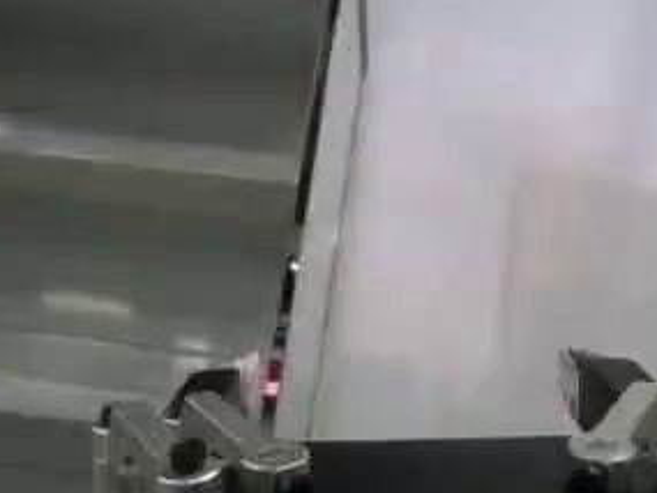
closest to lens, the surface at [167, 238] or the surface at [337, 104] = The surface at [337, 104].
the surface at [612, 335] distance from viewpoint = 1.54 meters.
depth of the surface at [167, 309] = 1.40 meters.
